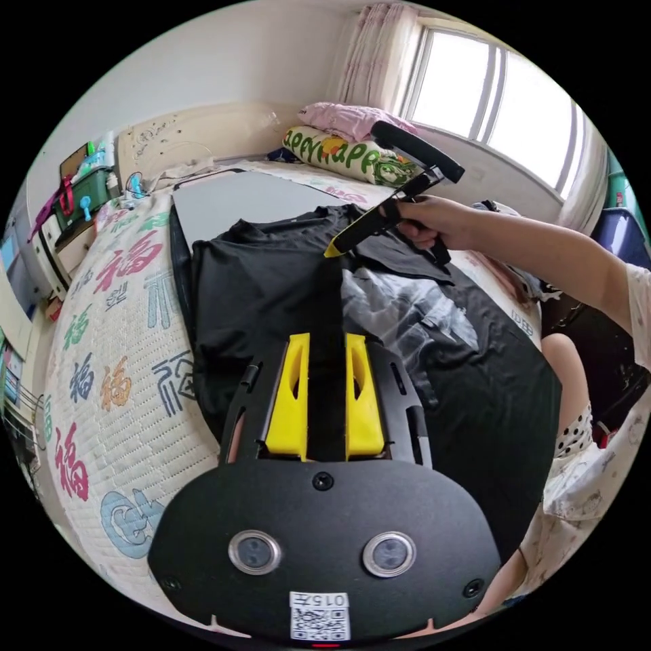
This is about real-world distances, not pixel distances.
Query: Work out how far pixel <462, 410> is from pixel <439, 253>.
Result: 21.9 cm
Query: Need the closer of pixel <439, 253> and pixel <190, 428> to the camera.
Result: Pixel <190, 428>
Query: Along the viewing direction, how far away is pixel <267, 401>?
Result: 7.6 cm
